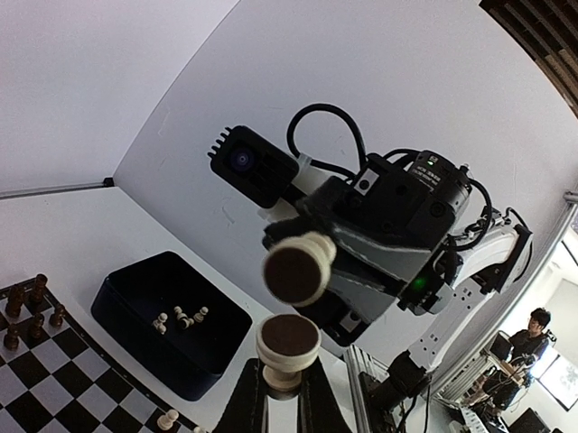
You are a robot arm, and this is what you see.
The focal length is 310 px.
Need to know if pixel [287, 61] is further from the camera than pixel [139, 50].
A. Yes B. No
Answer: A
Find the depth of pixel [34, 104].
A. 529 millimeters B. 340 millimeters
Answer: B
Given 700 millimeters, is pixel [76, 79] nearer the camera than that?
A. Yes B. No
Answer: A
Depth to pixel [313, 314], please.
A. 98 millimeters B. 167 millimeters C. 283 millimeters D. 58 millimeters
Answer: B
